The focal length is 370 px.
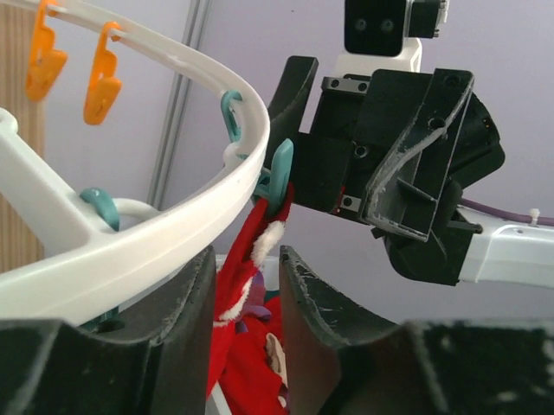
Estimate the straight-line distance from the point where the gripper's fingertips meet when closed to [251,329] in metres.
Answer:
0.407

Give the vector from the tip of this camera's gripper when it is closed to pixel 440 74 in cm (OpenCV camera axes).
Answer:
(10.6, -9.5, 7.1)

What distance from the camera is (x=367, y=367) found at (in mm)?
46

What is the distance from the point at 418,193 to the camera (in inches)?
8.34

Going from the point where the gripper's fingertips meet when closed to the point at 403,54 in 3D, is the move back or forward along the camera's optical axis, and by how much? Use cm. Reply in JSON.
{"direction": "forward", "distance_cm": 10.6}

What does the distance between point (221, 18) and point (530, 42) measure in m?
0.549

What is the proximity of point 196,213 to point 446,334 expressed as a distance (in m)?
0.101

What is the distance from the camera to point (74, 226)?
11.8cm

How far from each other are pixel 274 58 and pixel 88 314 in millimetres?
727

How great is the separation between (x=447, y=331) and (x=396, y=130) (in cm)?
21.7

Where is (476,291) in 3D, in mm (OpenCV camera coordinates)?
(382, 162, 738)

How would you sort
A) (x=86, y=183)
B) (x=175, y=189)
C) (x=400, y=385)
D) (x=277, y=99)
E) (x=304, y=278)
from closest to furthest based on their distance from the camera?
(x=400, y=385)
(x=304, y=278)
(x=277, y=99)
(x=86, y=183)
(x=175, y=189)

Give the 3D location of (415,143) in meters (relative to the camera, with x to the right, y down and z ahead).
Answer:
(0.069, -0.032, 0.193)

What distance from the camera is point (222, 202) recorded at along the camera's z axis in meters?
0.137

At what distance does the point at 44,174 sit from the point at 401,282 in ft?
2.474

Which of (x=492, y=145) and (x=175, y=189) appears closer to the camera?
(x=492, y=145)

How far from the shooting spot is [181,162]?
2.882 ft

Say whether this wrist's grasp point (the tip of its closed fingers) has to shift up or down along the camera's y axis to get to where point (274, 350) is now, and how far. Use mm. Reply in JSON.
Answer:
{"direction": "down", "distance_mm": 180}

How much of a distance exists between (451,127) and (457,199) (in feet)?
0.357

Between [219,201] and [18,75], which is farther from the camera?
[18,75]

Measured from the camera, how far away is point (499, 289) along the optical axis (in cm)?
72.3

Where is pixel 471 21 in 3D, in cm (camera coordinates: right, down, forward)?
(31.8, -30.7, 63.1)

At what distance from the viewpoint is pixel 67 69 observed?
540 mm

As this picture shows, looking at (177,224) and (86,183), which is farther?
(86,183)

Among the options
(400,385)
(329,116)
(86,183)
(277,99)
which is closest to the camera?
(400,385)

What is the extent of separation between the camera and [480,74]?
0.652 meters

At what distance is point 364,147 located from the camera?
0.246m
